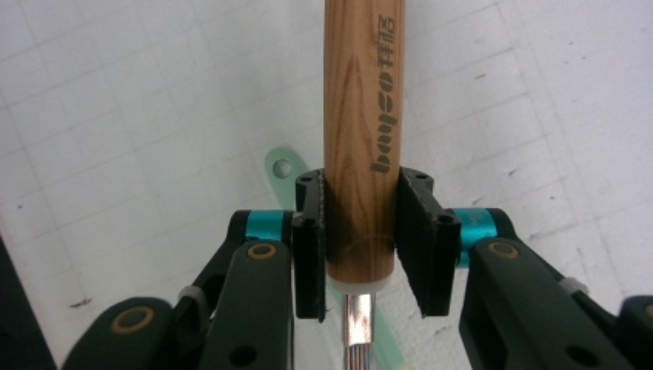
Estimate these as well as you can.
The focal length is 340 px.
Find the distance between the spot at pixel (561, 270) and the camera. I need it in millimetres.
136
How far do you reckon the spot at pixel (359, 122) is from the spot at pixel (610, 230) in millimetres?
122
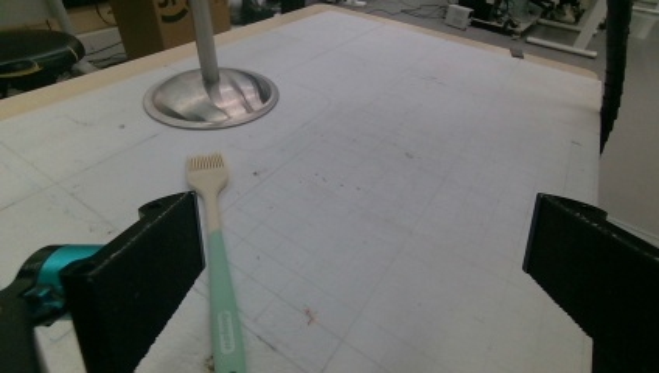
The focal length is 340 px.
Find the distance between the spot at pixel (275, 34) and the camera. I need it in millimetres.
570
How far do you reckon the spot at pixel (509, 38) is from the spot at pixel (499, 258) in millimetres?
2747
